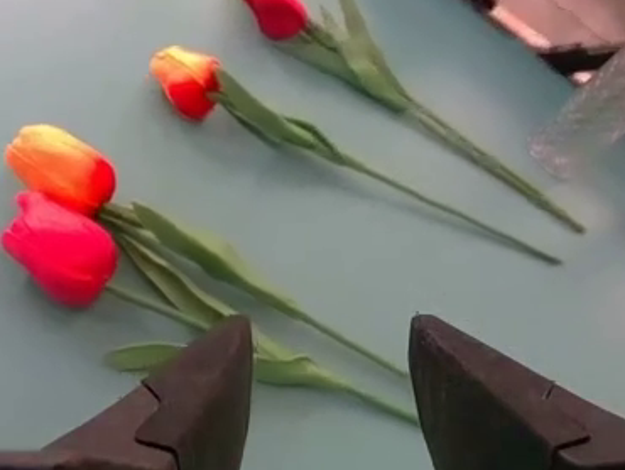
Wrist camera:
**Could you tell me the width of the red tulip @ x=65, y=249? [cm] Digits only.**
4.1

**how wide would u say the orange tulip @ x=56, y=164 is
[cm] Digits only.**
2.6

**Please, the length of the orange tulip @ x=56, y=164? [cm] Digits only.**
4.3

